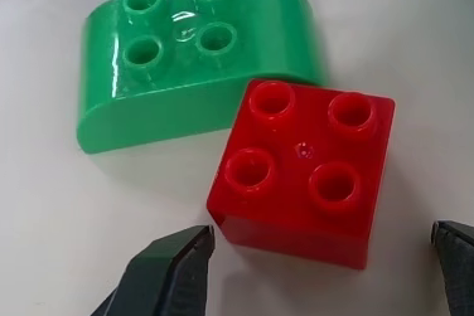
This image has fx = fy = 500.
Operator: How wide is the red block seen at x=304, y=170 from the gripper's point of view, in centimetres? Round it. Number only.
Robot: 3
Operator: Estimate the camera's range to the red block seen at x=304, y=170. Answer in centimetres. Round it. Number only.
Robot: 9
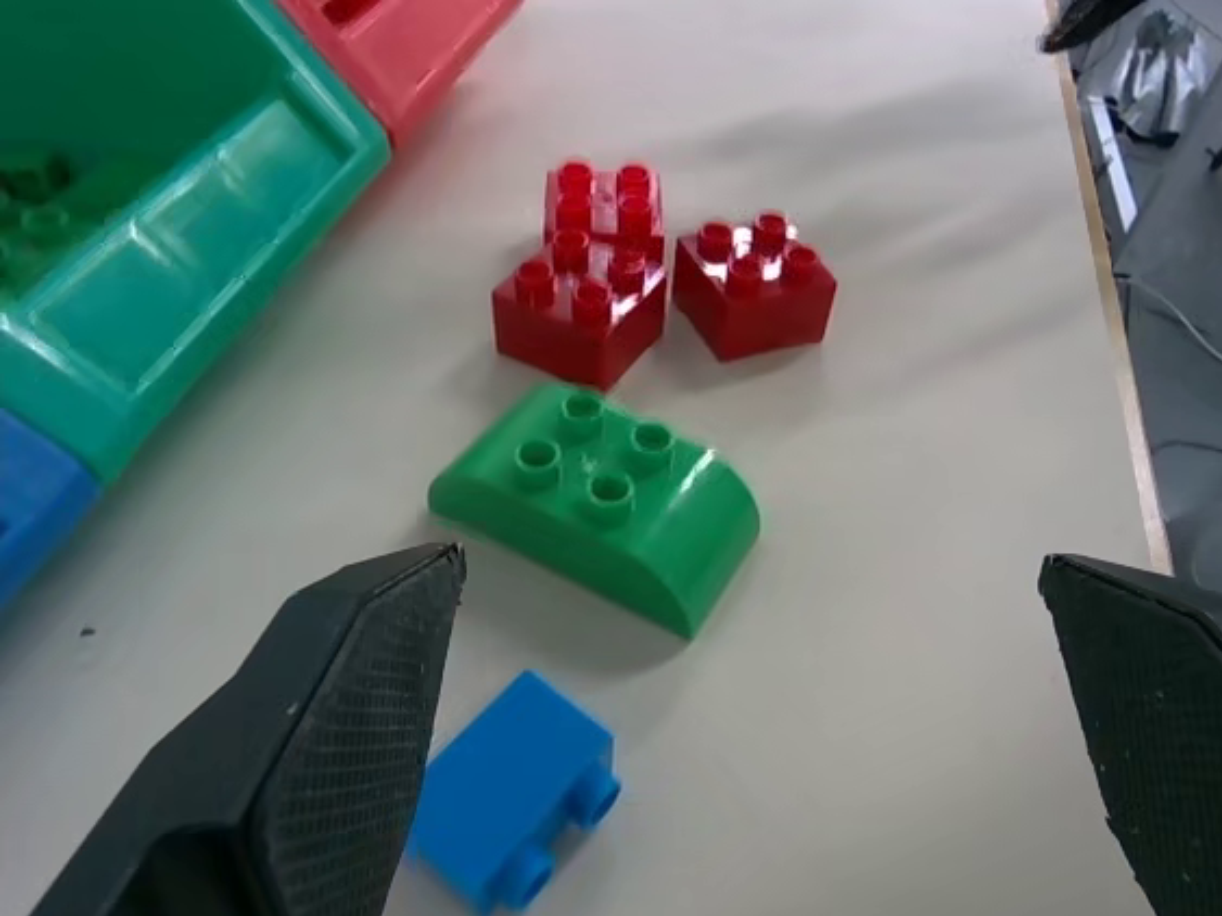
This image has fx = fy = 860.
Operator: How wide is the blue block seen at x=511, y=819 from the gripper's point of view, in centimetres? Round it. Number only.
Robot: 2
Operator: Estimate the camera's range to the blue block seen at x=511, y=819. Answer in centimetres. Round it. Number only.
Robot: 13
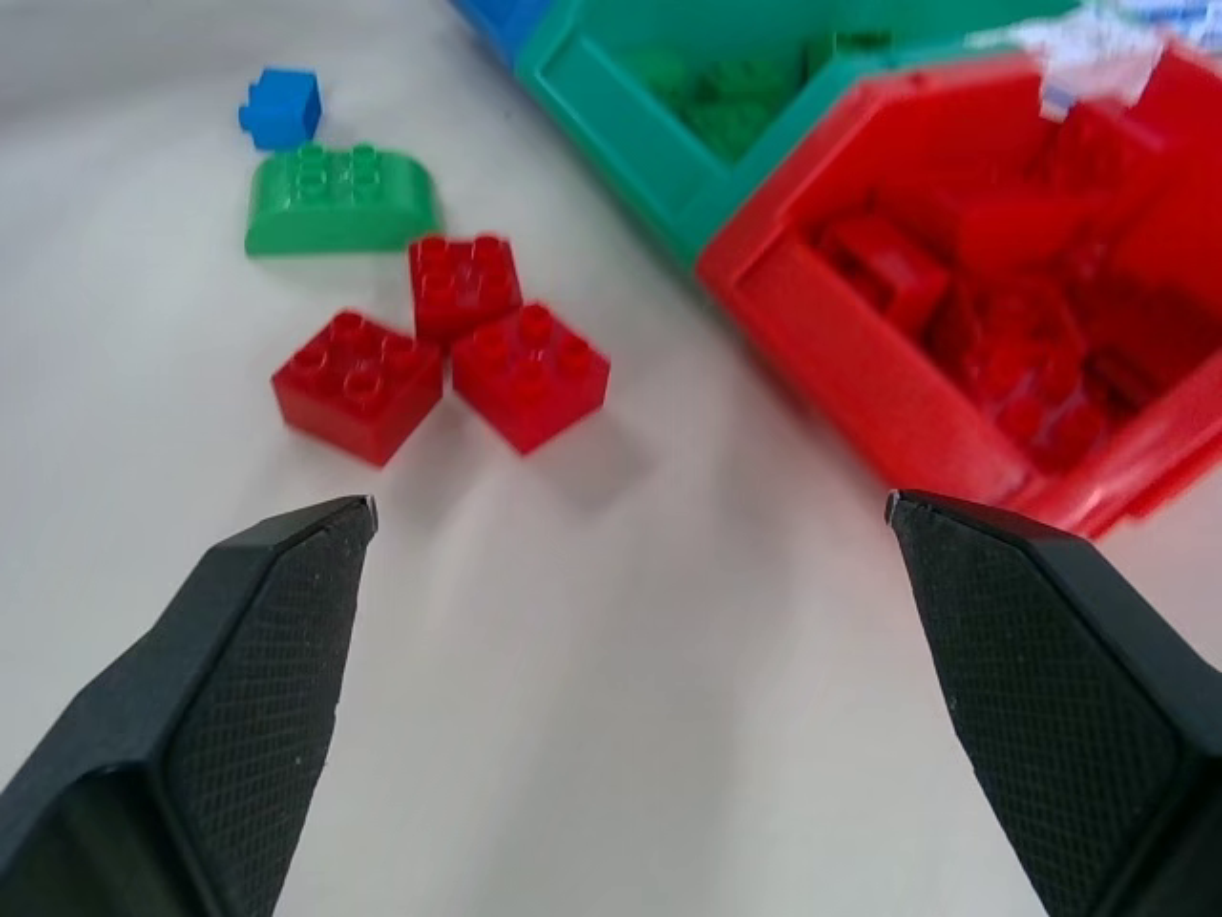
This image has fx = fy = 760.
Operator: How wide is the red blocks seen at x=430, y=356 from the gripper's point of view, in centimetres? Round it. Number only.
Robot: 4
Operator: Estimate the camera's range to the red blocks seen at x=430, y=356. Answer in centimetres. Round it. Number only.
Robot: 20
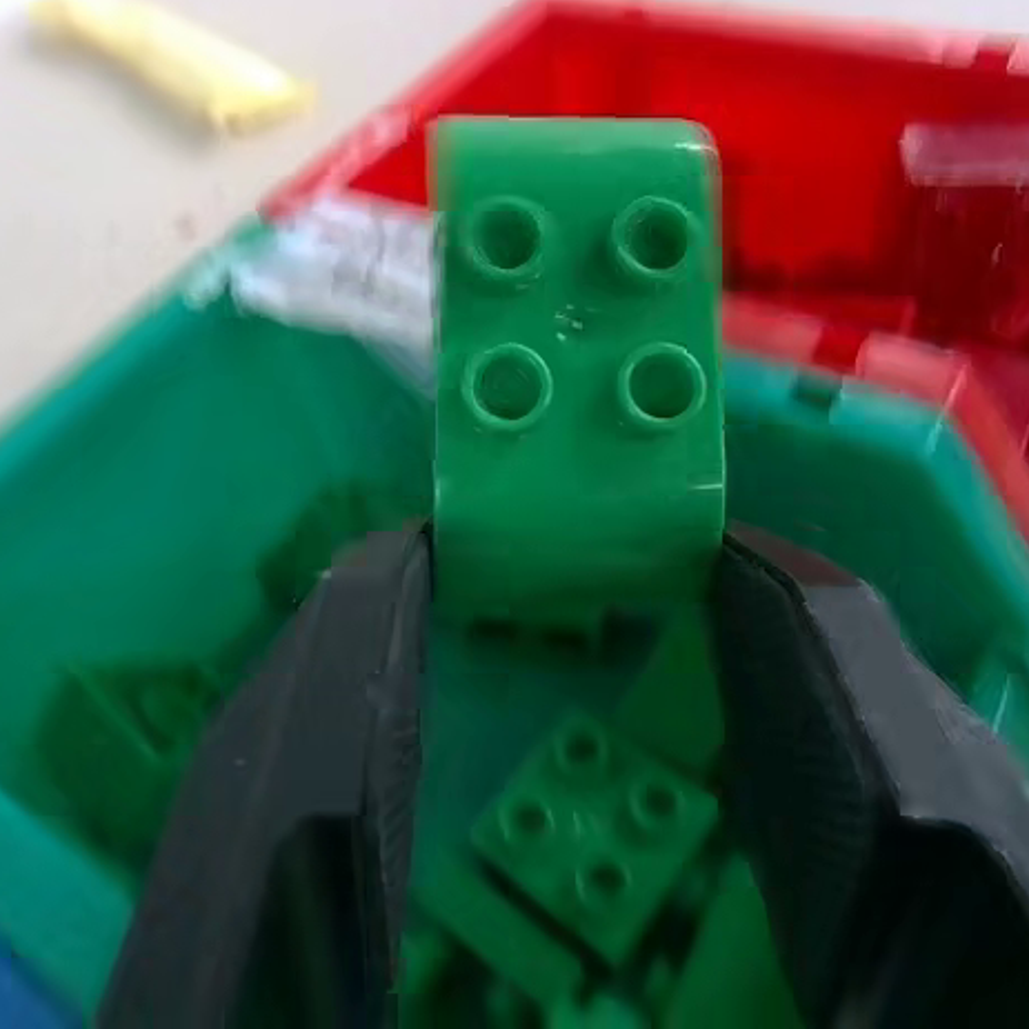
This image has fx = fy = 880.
Operator: How wide is the green block seen at x=574, y=363 from the gripper's point of view, in centimetres? Round it. Number only.
Robot: 3
Operator: Estimate the camera's range to the green block seen at x=574, y=363. Answer in centimetres. Round it. Number only.
Robot: 9
